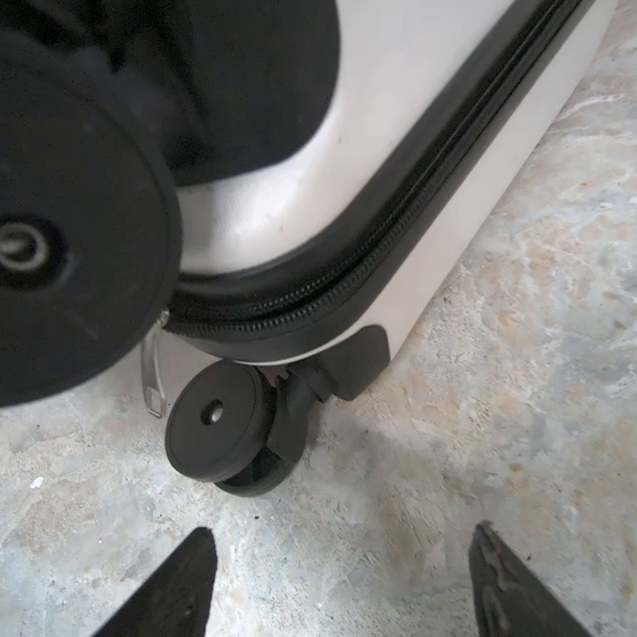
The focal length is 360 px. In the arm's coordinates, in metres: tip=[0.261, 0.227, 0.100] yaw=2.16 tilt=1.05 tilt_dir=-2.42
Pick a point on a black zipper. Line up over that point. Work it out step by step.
Black zipper: at (264, 317)
Going straight down, the gripper lands at: (374, 566)
Error right in the picture ≈ -0.015 m
Error up in the picture ≈ 0.059 m
Picture right, in the arm's axes = (cos(yaw), sin(yaw)) = (cos(2.16), sin(2.16)) = (-0.556, 0.831)
Picture up, in the arm's axes = (-sin(yaw), cos(yaw)) = (-0.831, -0.556)
Move = error right · picture right + error up · picture up = -0.015 · (-0.556, 0.831) + 0.059 · (-0.831, -0.556) = (-0.041, -0.045) m
Goal = tip + move = (0.261, 0.227) + (-0.041, -0.045) = (0.220, 0.182) m
Distance to move = √((-0.041)² + (-0.045)²) = 0.061 m
Lined up to begin with (within 0.02 m)? 0.061 ≥ 0.02, so no
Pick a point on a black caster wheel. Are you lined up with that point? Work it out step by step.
Black caster wheel: at (236, 432)
Going straight down, the gripper lands at: (374, 566)
Error right in the picture ≈ -0.048 m
Error up in the picture ≈ 0.045 m
Picture right, in the arm's axes = (cos(yaw), sin(yaw)) = (cos(2.16), sin(2.16)) = (-0.556, 0.831)
Picture up, in the arm's axes = (-sin(yaw), cos(yaw)) = (-0.831, -0.556)
Move = error right · picture right + error up · picture up = -0.048 · (-0.556, 0.831) + 0.045 · (-0.831, -0.556) = (-0.011, -0.065) m
Goal = tip + move = (0.261, 0.227) + (-0.011, -0.065) = (0.250, 0.162) m
Distance to move = √((-0.011)² + (-0.065)²) = 0.066 m
Lined up (within 0.02 m)? 0.066 ≥ 0.02, so no
